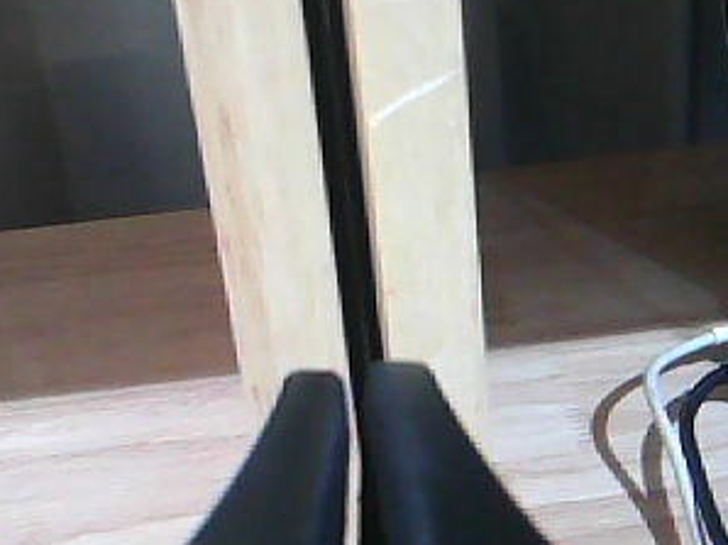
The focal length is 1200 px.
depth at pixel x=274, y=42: 17 centimetres
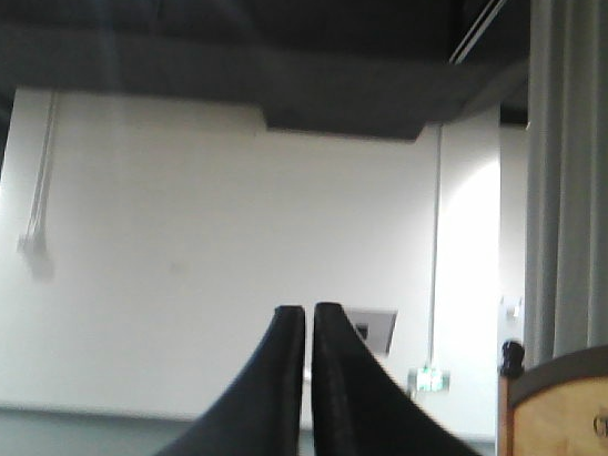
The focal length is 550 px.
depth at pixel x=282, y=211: 452 centimetres
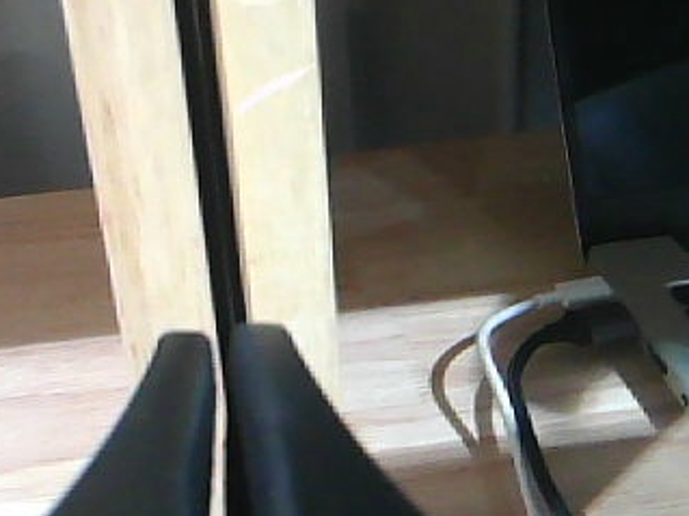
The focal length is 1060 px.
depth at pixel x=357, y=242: 46 centimetres
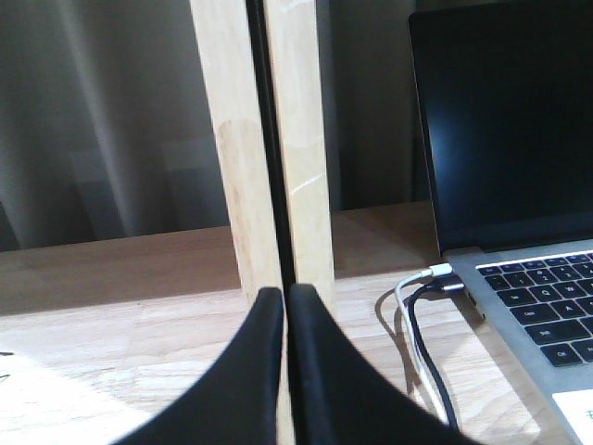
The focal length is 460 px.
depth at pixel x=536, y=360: 28 centimetres
